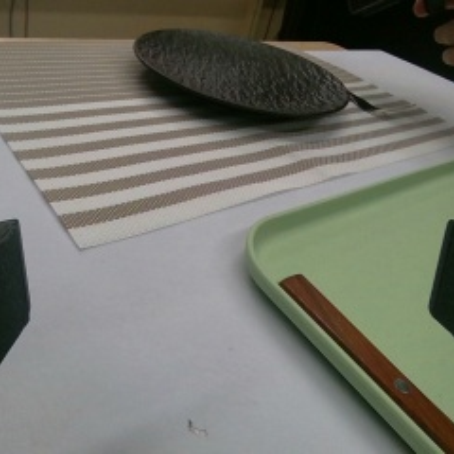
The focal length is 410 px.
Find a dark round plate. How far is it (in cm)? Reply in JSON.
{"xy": [248, 74], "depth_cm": 42.4}
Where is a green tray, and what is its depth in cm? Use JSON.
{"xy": [360, 241], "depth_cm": 24.1}
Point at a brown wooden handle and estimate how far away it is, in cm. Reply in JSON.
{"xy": [422, 411], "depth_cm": 14.6}
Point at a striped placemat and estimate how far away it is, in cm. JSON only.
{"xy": [142, 157], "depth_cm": 26.9}
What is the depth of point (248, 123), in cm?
34.5
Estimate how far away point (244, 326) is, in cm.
17.8
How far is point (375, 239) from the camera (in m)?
0.245
